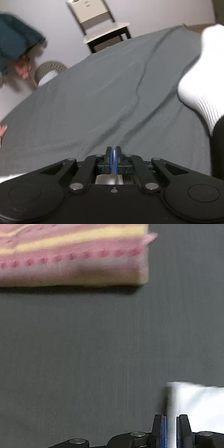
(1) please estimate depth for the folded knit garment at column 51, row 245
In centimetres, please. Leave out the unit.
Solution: 27.9
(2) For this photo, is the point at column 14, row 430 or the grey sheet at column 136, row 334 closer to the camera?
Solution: point at column 14, row 430
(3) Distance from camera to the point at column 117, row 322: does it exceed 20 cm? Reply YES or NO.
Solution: YES
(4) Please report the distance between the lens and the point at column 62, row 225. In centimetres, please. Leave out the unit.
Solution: 28.9
